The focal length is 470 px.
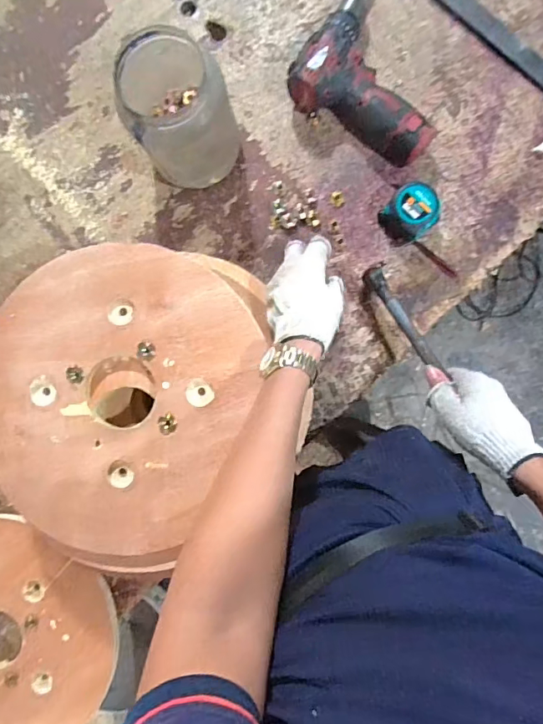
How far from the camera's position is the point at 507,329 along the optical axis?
1290 millimetres

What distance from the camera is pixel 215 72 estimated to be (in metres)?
0.488

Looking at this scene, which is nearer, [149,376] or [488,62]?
[149,376]

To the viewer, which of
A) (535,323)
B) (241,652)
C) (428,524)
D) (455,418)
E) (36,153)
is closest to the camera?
(241,652)

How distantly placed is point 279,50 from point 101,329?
441 mm

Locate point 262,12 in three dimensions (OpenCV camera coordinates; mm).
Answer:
(-12, -465, 625)

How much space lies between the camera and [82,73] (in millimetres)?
633

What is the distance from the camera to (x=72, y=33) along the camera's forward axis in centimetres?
63.1

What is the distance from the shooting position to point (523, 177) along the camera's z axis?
0.597 metres

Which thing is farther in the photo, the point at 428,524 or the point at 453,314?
the point at 453,314

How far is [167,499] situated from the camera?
492mm

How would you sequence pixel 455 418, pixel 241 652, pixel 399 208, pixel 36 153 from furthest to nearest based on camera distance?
pixel 36 153
pixel 399 208
pixel 455 418
pixel 241 652

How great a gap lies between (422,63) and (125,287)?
47.9 centimetres

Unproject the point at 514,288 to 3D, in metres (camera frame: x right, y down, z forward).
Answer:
(0.662, -0.199, 1.283)

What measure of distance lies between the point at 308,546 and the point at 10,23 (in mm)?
765

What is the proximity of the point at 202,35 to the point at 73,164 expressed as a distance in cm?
24.4

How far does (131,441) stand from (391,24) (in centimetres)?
61.2

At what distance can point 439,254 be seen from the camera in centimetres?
60.7

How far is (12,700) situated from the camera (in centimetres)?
62.6

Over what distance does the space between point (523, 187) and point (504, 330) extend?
0.774 metres

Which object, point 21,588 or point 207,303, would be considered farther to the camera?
point 21,588

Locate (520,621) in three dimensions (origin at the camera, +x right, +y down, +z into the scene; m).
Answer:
(0.140, 0.145, 0.263)

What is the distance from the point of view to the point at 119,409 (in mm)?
534
